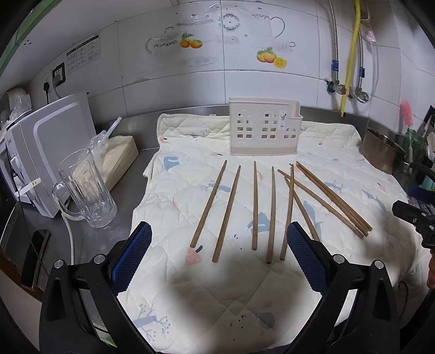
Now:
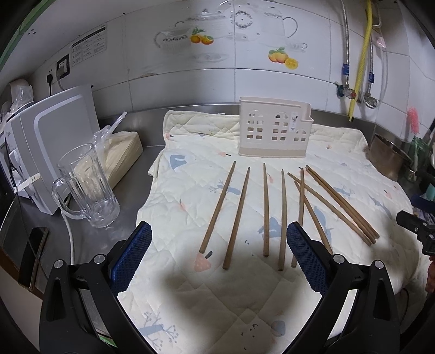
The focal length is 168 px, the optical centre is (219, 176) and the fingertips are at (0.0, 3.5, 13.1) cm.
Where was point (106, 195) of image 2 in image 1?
[103, 197]
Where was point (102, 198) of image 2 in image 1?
[100, 200]
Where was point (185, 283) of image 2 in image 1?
[176, 276]
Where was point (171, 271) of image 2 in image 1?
[164, 266]
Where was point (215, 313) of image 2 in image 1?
[205, 305]
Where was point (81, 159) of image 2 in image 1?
[79, 163]
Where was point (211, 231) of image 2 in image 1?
[202, 227]
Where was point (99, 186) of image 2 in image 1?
[97, 188]
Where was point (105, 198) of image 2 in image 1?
[103, 200]
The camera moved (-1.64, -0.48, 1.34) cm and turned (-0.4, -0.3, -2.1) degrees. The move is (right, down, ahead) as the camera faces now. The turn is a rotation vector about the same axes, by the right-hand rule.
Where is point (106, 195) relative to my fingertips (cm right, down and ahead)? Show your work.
Same point in image 1: (103, 197)
Lens distortion: too large to triangulate
Depth ≈ 25.5 cm
Right of the camera ≈ -20.7 cm
Down from the camera ≈ 3.6 cm
Offset = (right, down, depth) - fingertips = (-20.7, 3.6, 25.5) - (0.0, 3.5, 13.1) = (-20.7, 0.1, 12.4) cm
Between the fingers? no
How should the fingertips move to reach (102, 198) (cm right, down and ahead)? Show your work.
Same point in image 1: (100, 200)
Lens distortion: too large to triangulate
Depth ≈ 24.9 cm
Right of the camera ≈ -21.3 cm
Down from the camera ≈ 4.1 cm
Offset = (right, down, depth) - fingertips = (-21.3, 4.1, 24.9) - (0.0, 3.5, 13.1) = (-21.3, 0.6, 11.8) cm
Between the fingers? no
